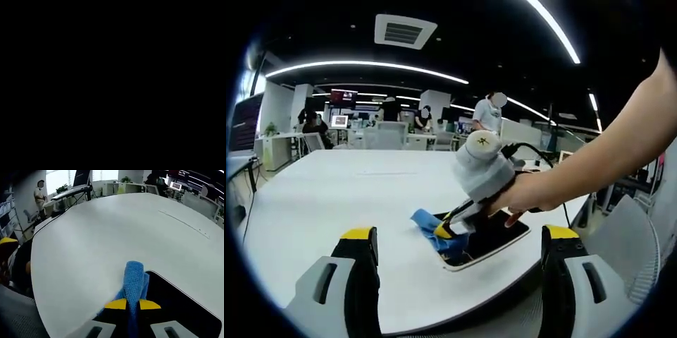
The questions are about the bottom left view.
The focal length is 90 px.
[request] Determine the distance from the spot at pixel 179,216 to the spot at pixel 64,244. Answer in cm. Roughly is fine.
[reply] 55 centimeters
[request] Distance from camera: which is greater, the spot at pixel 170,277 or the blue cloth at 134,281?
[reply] the spot at pixel 170,277
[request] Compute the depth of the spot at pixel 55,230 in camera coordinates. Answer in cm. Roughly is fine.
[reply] 31 centimeters
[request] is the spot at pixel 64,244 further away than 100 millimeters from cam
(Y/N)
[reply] Y
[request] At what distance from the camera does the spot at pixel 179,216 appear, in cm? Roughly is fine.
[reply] 37 centimeters
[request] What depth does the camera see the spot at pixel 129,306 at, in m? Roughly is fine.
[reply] 0.09 meters
